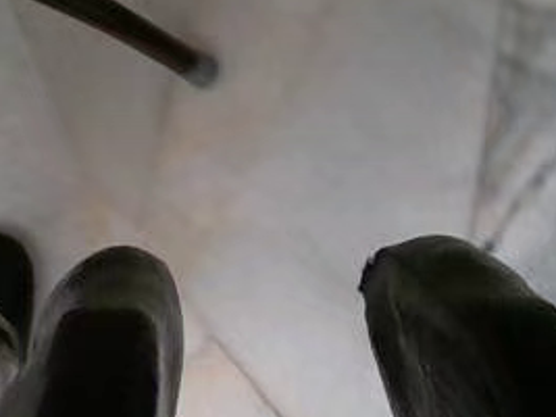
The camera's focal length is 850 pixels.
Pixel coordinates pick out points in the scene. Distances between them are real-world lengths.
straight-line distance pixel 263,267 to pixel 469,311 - 0.571 m
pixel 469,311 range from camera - 0.082 m
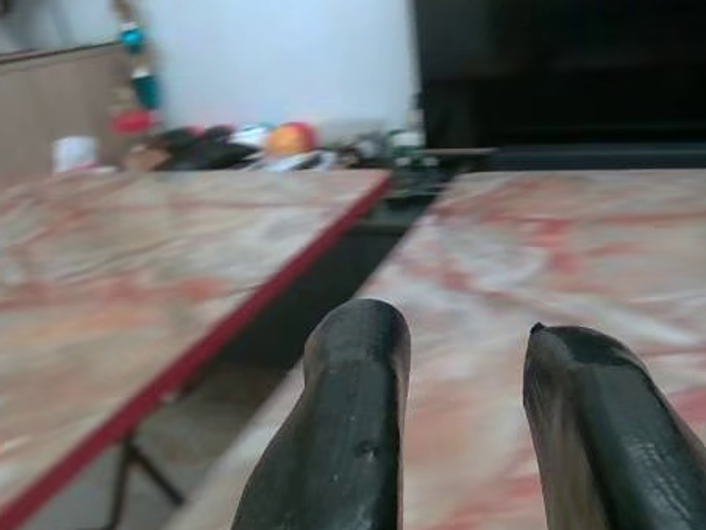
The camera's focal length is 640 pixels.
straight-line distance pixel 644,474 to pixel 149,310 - 0.531 m
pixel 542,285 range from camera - 0.473 m
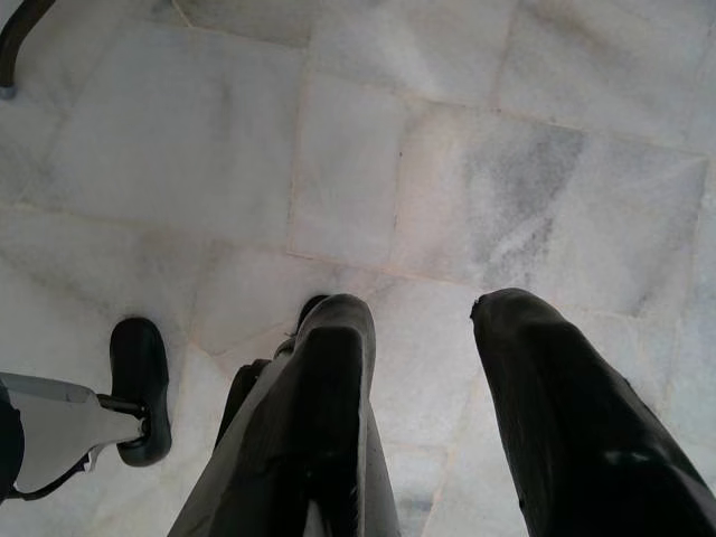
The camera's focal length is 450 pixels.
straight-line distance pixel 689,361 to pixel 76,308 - 0.871 m
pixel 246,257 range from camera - 0.627 m
